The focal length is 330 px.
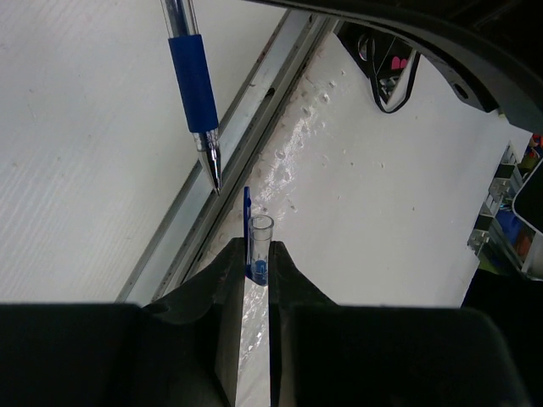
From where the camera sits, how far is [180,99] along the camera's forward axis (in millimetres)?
266

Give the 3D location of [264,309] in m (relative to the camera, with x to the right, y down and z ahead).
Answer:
(-0.004, 0.111, 0.365)

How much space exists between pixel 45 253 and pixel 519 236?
941 millimetres

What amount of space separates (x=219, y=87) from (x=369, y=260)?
12.22 inches

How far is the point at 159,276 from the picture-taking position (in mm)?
291

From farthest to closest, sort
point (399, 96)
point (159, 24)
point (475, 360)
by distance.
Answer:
point (399, 96), point (159, 24), point (475, 360)

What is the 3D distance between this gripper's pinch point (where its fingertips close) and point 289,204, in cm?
20.9

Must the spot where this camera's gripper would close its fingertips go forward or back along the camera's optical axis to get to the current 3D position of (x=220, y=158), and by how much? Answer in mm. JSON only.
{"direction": "back", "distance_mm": 32}

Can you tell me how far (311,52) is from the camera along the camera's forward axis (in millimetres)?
337

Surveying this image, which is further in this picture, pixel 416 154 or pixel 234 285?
pixel 416 154

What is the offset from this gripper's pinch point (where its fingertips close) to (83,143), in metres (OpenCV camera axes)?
(-0.125, -0.063, 0.082)

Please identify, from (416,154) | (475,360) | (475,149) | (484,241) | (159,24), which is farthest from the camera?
(484,241)

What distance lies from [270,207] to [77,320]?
30.9 centimetres

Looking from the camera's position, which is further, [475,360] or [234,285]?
[234,285]

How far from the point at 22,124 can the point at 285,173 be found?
222mm

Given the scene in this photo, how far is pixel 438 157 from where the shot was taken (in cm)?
52.0

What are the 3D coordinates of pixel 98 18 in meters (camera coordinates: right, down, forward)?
(-0.115, -0.130, 0.223)

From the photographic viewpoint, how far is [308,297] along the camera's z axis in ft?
0.27

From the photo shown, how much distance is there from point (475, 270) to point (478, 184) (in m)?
0.20

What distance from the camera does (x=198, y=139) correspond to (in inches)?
4.31

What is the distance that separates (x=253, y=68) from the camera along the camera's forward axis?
0.990 ft

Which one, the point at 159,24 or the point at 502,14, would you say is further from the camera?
the point at 159,24

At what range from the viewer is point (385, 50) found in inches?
15.18

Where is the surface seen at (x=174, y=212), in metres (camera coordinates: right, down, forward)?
(-0.080, 0.003, 0.285)

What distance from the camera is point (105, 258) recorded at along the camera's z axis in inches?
10.05

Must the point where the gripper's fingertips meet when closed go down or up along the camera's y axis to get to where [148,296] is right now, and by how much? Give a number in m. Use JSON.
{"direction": "down", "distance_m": 0.060}
